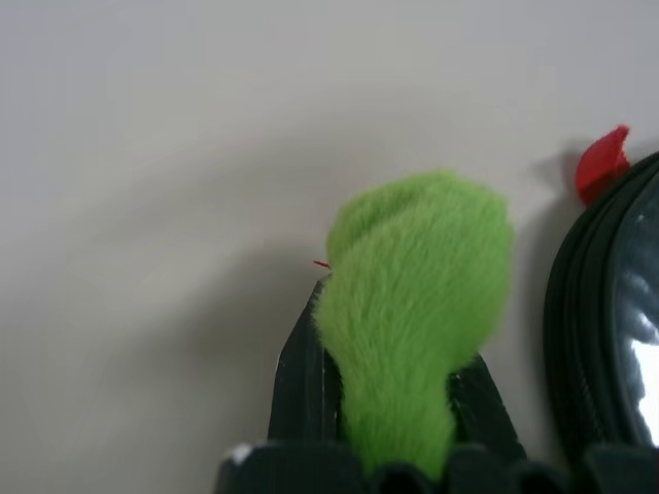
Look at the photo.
[INFO] the spot at pixel <374, 237>–the green fuzzy tag @ <417, 310> distance: 1.4 centimetres
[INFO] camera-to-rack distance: Rack not found
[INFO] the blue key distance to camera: Not in the image
